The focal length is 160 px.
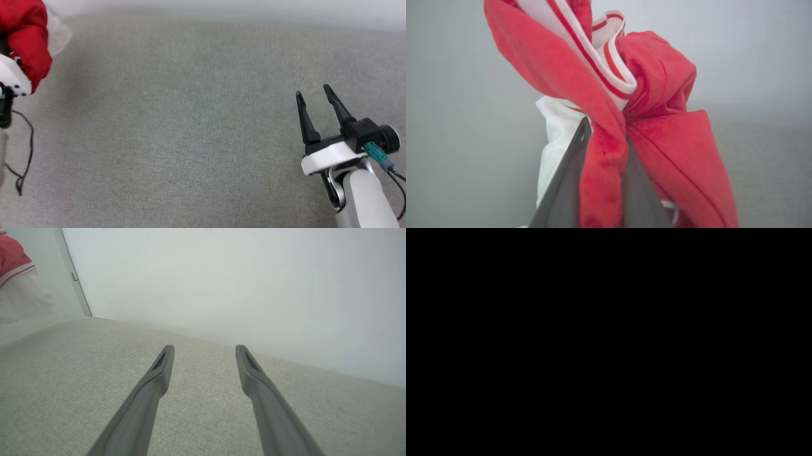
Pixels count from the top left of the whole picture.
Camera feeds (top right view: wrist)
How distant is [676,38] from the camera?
39.2 centimetres

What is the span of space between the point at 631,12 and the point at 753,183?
44.4 centimetres

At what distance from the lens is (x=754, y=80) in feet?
1.235

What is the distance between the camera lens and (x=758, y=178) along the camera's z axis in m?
0.248

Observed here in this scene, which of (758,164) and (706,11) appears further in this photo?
(706,11)

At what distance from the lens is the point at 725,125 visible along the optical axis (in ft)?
1.579

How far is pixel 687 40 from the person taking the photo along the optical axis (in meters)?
0.384

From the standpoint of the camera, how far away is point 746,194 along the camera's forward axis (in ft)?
0.762

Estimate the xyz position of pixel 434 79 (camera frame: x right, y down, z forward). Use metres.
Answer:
(-0.315, -0.055, 0.265)

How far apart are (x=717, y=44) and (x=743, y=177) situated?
0.298 meters

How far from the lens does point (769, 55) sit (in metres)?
0.334

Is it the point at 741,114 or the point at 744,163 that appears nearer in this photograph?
the point at 744,163

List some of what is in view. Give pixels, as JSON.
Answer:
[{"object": "garment", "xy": [666, 152]}]

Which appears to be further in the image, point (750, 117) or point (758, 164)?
point (750, 117)

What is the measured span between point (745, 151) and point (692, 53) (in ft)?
0.846

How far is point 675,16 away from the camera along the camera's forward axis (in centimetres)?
36.4

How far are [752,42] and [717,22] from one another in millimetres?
93

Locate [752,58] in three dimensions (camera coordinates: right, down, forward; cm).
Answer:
(34.4, -12.1, 35.2)
